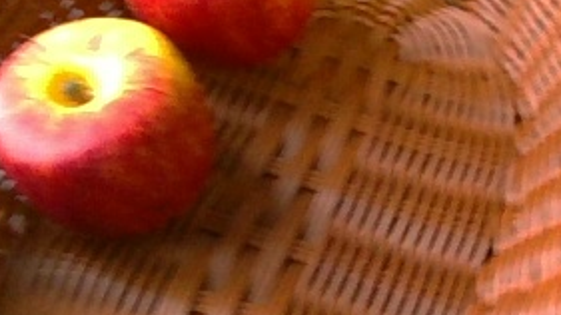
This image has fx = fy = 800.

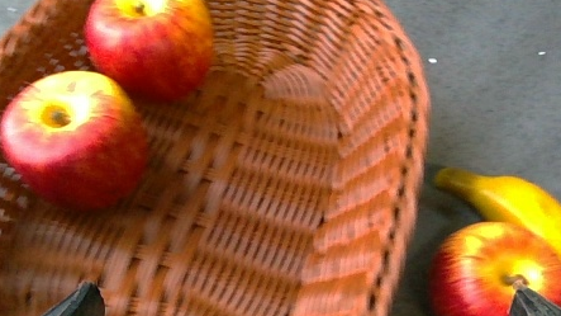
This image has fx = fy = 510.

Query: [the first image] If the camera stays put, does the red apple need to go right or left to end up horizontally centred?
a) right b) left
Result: a
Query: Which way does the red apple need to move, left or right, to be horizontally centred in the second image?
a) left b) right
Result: b
